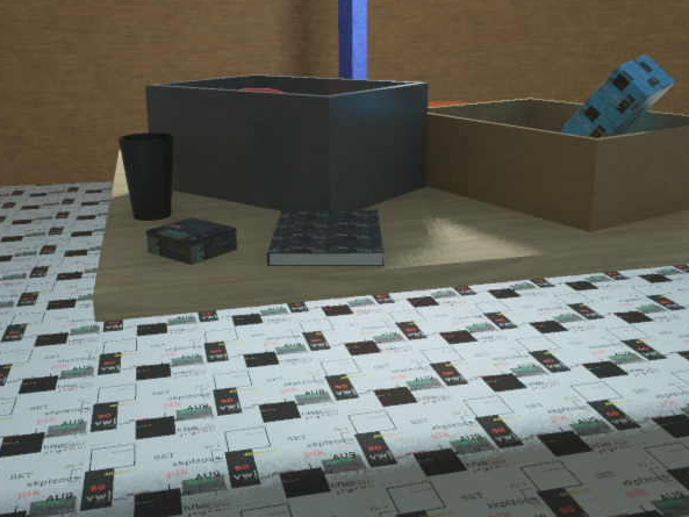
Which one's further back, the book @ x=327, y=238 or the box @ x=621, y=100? the box
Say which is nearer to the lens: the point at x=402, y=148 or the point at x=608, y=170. the point at x=608, y=170
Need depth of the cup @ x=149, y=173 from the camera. about 39.6 in
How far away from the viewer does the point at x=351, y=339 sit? about 87.8 in
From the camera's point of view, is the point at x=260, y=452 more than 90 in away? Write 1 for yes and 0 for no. 0
